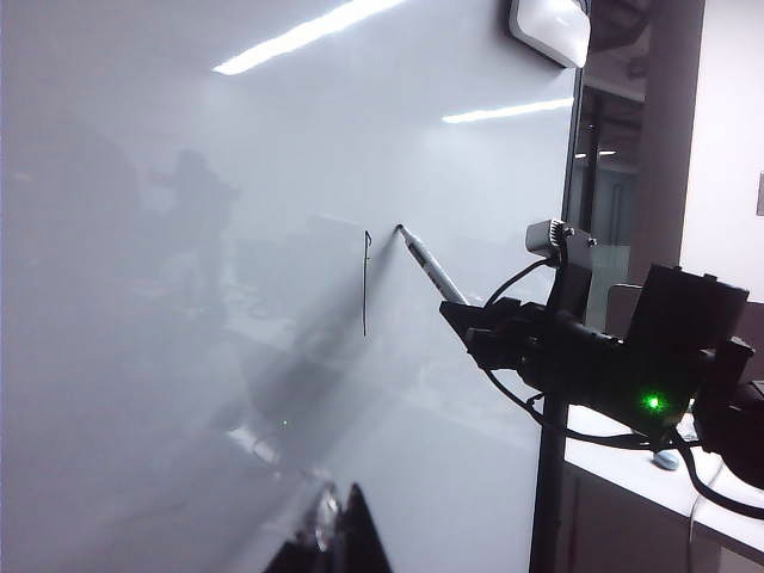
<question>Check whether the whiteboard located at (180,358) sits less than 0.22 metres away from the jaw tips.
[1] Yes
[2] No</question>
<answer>2</answer>
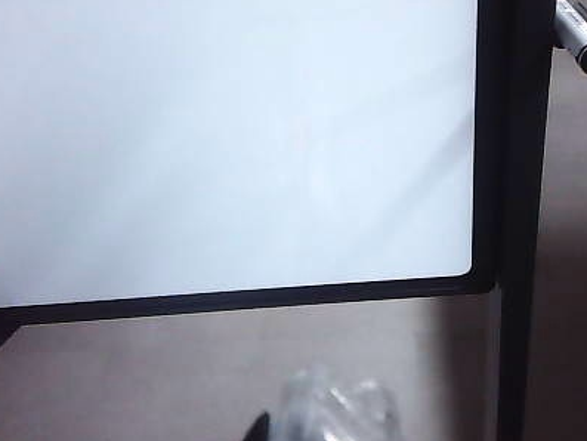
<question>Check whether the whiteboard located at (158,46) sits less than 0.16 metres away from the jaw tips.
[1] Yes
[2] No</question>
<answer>2</answer>
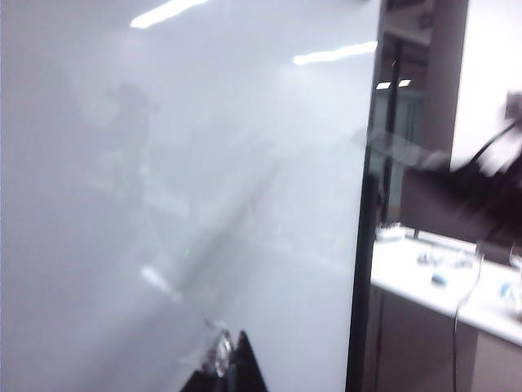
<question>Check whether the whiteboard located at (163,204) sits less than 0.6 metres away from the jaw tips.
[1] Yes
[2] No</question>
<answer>1</answer>
